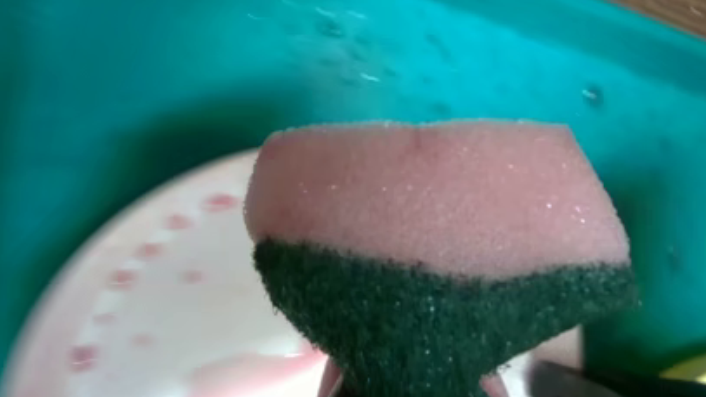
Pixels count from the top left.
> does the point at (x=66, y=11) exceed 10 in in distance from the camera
No.
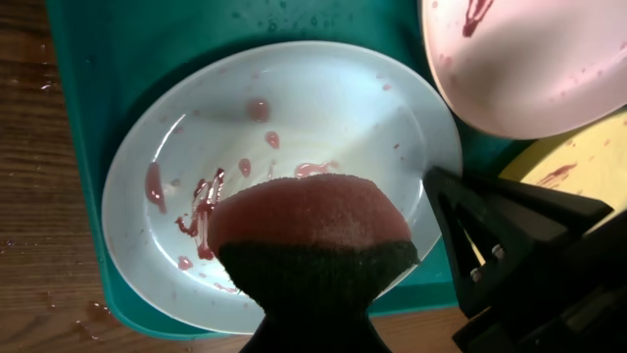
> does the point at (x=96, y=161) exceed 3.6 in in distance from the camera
Yes.
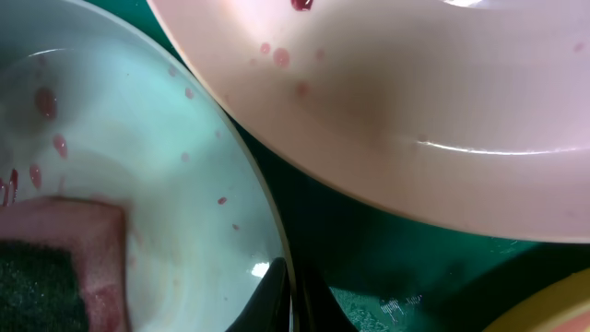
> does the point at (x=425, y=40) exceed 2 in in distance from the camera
Yes.
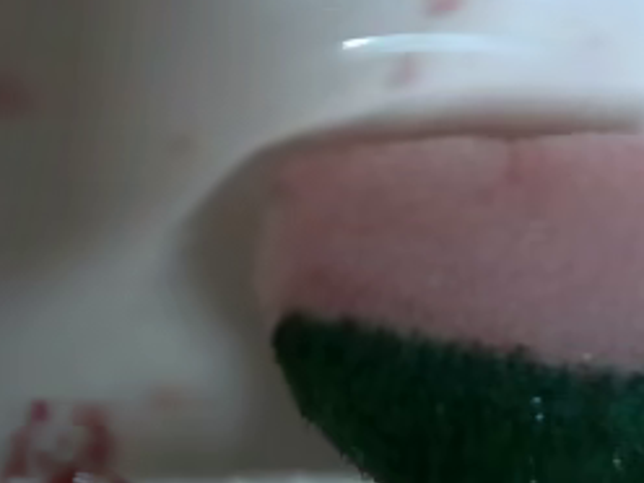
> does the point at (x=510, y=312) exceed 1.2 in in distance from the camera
Yes.
